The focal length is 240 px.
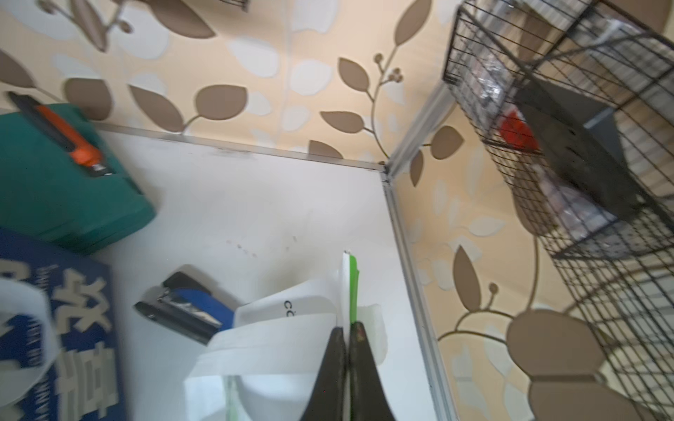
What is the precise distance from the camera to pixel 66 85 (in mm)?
413

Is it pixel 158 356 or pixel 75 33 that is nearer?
pixel 158 356

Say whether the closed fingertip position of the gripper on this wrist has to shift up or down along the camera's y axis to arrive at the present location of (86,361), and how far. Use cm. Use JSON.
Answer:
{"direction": "down", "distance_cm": 10.7}

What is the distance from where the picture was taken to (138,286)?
347mm

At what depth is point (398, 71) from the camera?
47.4 cm

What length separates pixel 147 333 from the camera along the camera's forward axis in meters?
0.323

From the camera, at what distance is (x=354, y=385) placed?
69 mm

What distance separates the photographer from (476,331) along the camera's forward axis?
392mm

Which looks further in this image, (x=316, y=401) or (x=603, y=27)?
(x=603, y=27)

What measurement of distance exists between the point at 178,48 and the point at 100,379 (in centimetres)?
44.5

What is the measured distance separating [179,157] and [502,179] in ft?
1.960

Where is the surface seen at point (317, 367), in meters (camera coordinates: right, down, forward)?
(-0.011, 0.067, 0.105)

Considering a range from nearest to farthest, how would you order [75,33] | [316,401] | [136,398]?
[316,401] → [136,398] → [75,33]

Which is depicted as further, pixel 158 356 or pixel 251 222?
pixel 251 222

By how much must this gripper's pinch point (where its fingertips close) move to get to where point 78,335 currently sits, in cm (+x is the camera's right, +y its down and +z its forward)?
(-28.9, 8.1, 16.2)

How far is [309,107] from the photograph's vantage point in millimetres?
510

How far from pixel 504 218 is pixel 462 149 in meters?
0.146

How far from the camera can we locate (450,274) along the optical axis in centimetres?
45.2

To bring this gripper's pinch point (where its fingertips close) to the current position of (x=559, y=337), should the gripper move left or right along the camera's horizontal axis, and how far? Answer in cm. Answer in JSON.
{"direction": "right", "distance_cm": 26.2}

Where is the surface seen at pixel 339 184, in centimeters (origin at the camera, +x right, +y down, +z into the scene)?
(-0.8, -5.0, 57.9)

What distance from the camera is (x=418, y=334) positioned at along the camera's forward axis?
1.482ft

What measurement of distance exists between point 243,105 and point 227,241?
26.1 centimetres

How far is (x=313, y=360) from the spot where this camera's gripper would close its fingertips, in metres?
0.024

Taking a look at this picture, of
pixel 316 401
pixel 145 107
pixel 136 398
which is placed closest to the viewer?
pixel 316 401

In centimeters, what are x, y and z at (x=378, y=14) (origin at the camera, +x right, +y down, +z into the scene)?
(6.0, -29.9, 39.4)

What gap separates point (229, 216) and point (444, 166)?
0.439 m

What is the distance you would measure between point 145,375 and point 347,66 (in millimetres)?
545
